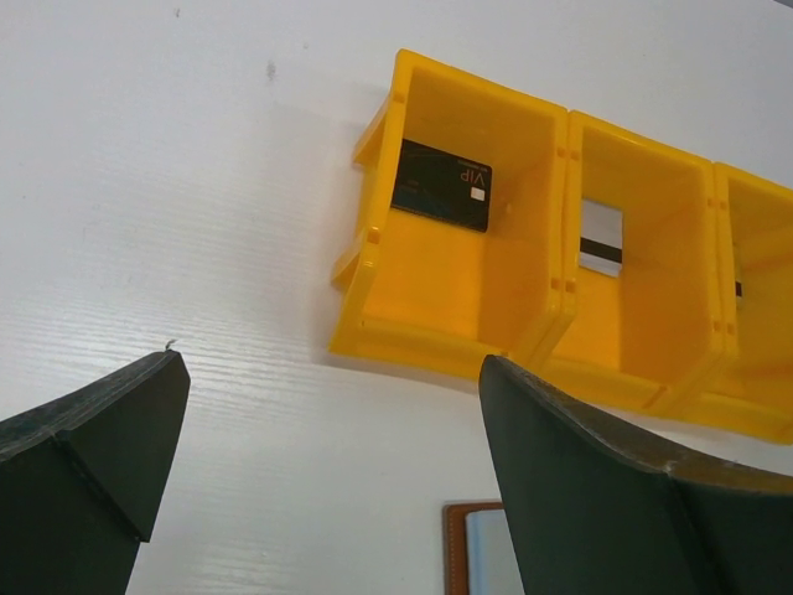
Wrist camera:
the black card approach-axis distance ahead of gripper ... 23 cm
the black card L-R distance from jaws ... Right by 7 cm
